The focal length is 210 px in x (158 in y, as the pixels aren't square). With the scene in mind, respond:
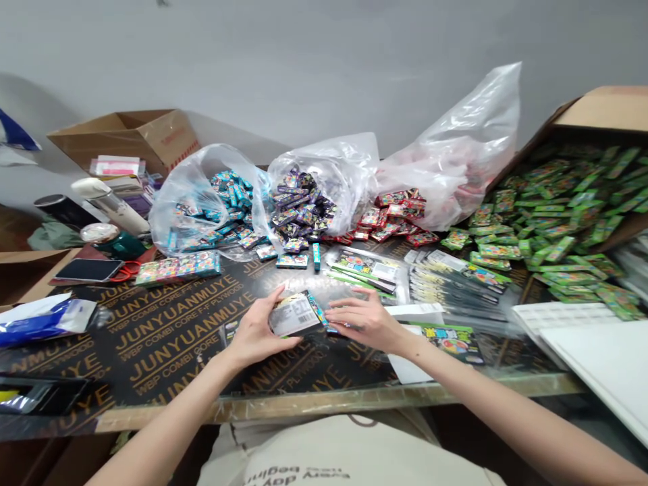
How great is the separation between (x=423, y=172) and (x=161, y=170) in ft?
2.690

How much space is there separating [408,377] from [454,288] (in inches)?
10.80

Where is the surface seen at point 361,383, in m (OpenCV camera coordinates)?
(0.064, 0.330, 0.388)

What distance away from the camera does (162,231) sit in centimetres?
56.1

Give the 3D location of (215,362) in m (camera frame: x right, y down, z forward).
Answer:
(-0.150, 0.216, 0.278)

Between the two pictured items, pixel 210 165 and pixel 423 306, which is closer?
pixel 423 306

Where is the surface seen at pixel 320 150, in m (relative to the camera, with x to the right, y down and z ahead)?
(-0.014, -0.343, 0.589)

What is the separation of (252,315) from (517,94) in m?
0.899

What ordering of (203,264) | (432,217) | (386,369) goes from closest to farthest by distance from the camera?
(386,369) < (203,264) < (432,217)

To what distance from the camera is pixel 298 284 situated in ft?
1.731

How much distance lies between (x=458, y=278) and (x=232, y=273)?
580 millimetres

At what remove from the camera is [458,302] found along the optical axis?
51.3cm

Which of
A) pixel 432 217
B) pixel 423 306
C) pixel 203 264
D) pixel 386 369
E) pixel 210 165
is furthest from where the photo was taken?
pixel 210 165

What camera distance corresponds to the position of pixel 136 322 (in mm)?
434

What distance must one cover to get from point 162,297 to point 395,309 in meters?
0.548

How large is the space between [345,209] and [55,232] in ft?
5.296

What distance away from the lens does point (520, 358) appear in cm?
44.8

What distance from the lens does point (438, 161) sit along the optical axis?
517 mm

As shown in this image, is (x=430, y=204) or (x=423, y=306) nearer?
(x=423, y=306)

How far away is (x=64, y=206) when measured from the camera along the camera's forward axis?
18.81 inches

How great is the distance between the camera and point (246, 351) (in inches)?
11.34

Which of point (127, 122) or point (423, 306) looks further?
point (127, 122)

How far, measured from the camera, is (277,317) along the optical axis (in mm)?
357
